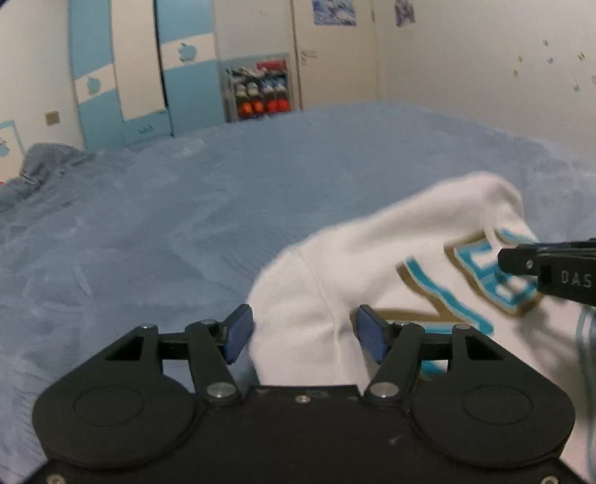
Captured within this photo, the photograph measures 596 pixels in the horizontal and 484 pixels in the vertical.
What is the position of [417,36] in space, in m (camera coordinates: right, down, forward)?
(0.847, -1.608, 1.557)

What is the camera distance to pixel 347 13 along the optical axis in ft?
6.229

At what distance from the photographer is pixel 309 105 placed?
227.2 centimetres

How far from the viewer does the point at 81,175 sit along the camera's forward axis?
721 mm

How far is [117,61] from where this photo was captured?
1.294 m

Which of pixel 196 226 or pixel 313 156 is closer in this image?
pixel 196 226

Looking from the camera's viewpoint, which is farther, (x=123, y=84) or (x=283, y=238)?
(x=123, y=84)

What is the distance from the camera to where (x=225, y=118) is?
2054 millimetres

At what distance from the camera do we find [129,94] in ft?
4.772

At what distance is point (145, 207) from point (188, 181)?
11.2cm

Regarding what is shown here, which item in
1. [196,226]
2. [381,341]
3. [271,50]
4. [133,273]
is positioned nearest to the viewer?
[381,341]

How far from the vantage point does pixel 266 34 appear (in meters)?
1.819

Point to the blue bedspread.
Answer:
[186,208]

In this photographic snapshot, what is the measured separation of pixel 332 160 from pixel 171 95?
1.716 m

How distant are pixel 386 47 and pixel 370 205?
2.443 m

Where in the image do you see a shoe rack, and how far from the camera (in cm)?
[259,91], 205.0 cm

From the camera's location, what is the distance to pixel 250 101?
81.20 inches

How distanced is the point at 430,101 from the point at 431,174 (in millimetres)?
1775

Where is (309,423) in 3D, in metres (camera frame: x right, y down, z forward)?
(0.001, 0.037, 0.051)
